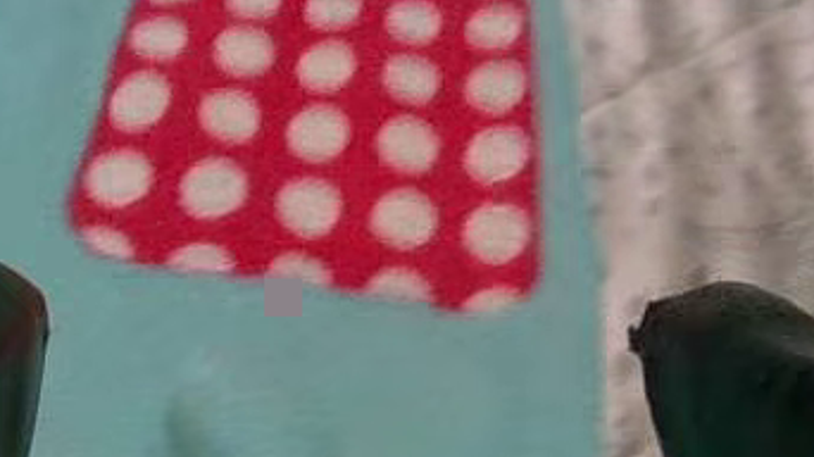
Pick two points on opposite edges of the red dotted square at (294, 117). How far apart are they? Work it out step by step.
Physical size ≈ 13.4 cm
Edges: (107, 90), (535, 152)
Size in pixels = √((535 - 107)² + (152 - 90)²) = 432 px
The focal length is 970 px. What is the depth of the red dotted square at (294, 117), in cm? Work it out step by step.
Depth = focal length · physical size / size in pixels = 970 · 13.4 / 432 = 30.1 cm
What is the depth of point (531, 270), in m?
0.275
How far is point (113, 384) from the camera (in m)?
0.239
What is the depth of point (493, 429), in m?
0.243
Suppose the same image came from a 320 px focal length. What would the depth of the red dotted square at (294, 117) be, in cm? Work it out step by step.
Depth = focal length · physical size / size in pixels = 320 · 13.4 / 432 = 9.9 cm
